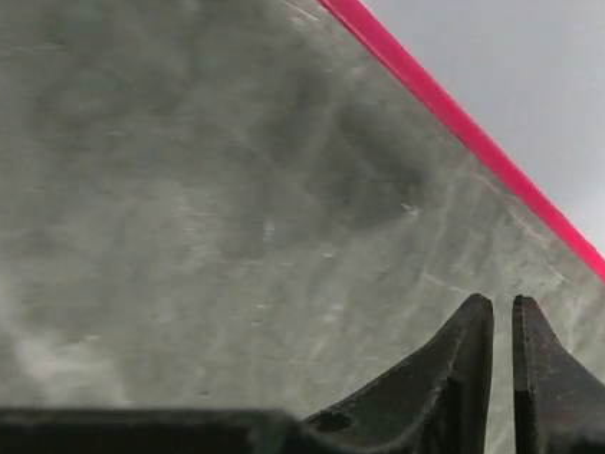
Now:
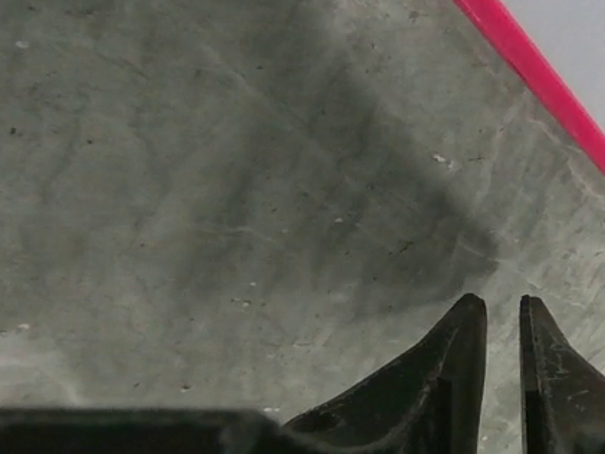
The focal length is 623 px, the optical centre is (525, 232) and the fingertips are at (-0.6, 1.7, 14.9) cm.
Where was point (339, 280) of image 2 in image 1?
[329, 304]
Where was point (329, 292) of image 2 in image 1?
[321, 314]
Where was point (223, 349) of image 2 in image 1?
[236, 361]
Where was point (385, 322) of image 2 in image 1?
[365, 341]
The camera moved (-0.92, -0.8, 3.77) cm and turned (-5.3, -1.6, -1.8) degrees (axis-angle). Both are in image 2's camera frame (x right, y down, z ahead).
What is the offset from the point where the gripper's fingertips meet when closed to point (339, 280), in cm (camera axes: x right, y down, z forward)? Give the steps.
Same point in image 1: (329, 304)
Lens distortion: small
Without the rotation = (329, 304) rotated by (5.3, 1.6, 1.8) degrees = (348, 240)
Disparity in y = 240 - 280 = -40 px
Pixels from centre = 240 - 232 = 8 px
Depth = (focal length * move down - pixels from centre * move ahead) / disparity = (623 * (-0.8) - 8 * 3.77) / (-40) = (-498.4 - 30.16) / (-40) = -528.56 / (-40) = 13.2 cm
Right of the camera = (x - centre x) * depth / focal length = (339 - 525) * 13.2 / 623 = -3.9 cm
Down from the camera = (y - centre y) * depth / focal length = (280 - 232) * 13.2 / 623 = 1.0 cm
Offset = (right, down, depth) - fingertips = (-3.9, 1.0, 13.2) - (-0.6, 1.7, 14.9) = (-3.3, -0.7, -1.7) cm
If I closed now, would that point be between the fingertips? maybe
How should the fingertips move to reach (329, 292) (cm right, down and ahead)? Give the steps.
Same point in image 1: (321, 314)
Lens distortion: small
Without the rotation = (321, 314) rotated by (5.3, 1.6, 1.8) degrees = (340, 249)
Disparity in y = 249 - 292 = -43 px
Pixels from centre = 249 - 232 = 17 px
Depth = (focal length * move down - pixels from centre * move ahead) / disparity = (623 * (-0.8) - 17 * 3.77) / (-43) = (-498.4 - 64.09) / (-43) = -562.49 / (-43) = 13.1 cm
Right of the camera = (x - centre x) * depth / focal length = (329 - 525) * 13.1 / 623 = -4.1 cm
Down from the camera = (y - centre y) * depth / focal length = (292 - 232) * 13.1 / 623 = 1.3 cm
Offset = (right, down, depth) - fingertips = (-4.1, 1.3, 13.1) - (-0.6, 1.7, 14.9) = (-3.5, -0.4, -1.8) cm
If I closed now, would that point be between the fingertips? maybe
